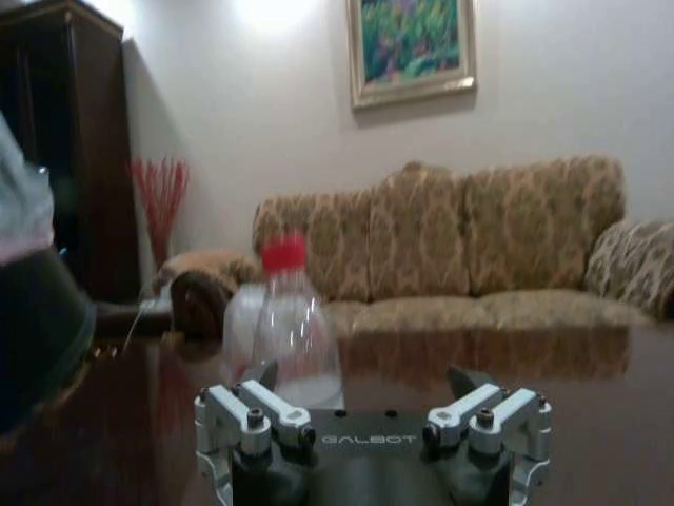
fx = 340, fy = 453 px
<question>At what distance from the camera does the surface at <217, 67> appear (feet)? Roughly is fine. Spell it out.</question>
<answer>Eight feet</answer>
<question>Which is the more distant of the surface at <371, 74> and the surface at <627, 483>?</question>
<answer>The surface at <371, 74></answer>
<question>Looking at this photo, what's the depth of the surface at <508, 248> (feet)? Roughly is fine. Spell it out.</question>
<answer>Six feet</answer>
<question>Depth to the surface at <180, 180>, please. Answer in feet. Roughly is fine. Spell it out.</question>
<answer>Nine feet</answer>
